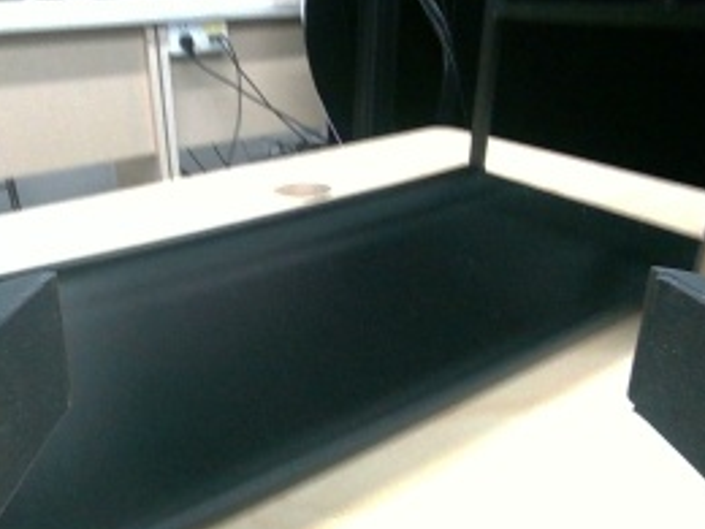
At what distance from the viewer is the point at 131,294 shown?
0.713 feet

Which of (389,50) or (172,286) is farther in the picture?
(389,50)

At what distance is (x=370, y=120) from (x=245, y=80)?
344 millimetres

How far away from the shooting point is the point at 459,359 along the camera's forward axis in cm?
19.0

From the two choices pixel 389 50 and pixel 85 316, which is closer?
pixel 85 316

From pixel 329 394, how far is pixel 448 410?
0.04 m

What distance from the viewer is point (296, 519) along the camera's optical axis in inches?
5.51

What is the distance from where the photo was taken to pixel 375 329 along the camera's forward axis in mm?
204

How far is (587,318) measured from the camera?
0.696ft

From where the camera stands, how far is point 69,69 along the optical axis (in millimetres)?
1141

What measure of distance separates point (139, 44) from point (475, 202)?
3.693ft

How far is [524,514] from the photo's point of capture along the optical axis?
0.479ft

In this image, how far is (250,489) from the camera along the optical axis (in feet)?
0.44

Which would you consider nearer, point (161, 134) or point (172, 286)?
point (172, 286)

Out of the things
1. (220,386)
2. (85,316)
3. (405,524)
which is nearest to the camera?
(405,524)

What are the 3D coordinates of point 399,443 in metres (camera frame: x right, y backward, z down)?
(0.013, -0.165, 0.049)

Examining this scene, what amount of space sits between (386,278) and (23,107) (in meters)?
1.14

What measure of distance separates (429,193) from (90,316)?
0.20 meters

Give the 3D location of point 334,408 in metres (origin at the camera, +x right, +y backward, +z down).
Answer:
(-0.005, -0.166, 0.040)

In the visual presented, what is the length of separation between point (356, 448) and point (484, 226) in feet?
0.55

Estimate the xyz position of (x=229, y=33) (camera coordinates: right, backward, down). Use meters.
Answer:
(-0.292, -1.352, -0.544)

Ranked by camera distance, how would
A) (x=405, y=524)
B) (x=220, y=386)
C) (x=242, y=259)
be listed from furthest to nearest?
(x=242, y=259) > (x=220, y=386) > (x=405, y=524)

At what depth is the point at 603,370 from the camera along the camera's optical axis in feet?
0.66
